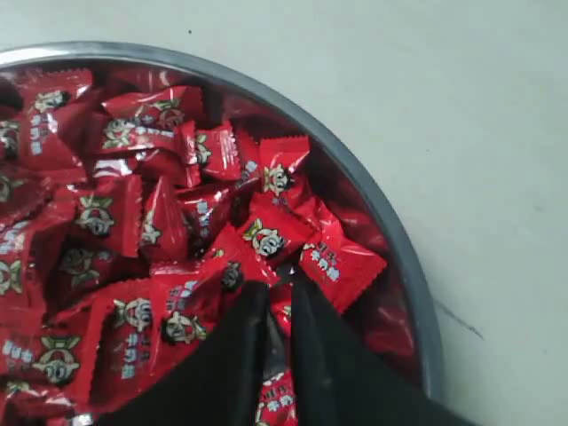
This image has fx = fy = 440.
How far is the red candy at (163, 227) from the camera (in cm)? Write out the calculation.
Real size ≈ 3.0 cm
Endpoints: (163, 177), (163, 259)
Size in the image = 259 - 177 = 82 px
Distance = focal length × real size / size in the image = 440 × 3.0 / 82 = 16.1 cm
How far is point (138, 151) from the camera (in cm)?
16.5
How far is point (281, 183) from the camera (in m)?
0.170
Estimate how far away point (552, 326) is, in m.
0.196
